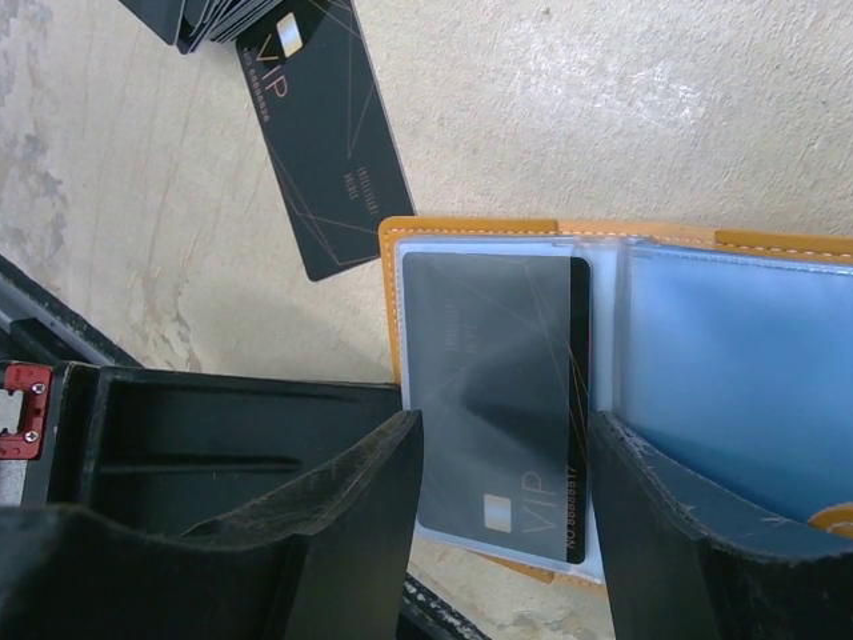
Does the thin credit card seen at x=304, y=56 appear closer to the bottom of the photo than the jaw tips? No
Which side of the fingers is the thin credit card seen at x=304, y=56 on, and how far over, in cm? Left: 6 centimetres
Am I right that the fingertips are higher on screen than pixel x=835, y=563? Yes
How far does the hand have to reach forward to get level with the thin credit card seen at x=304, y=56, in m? 0.10 metres
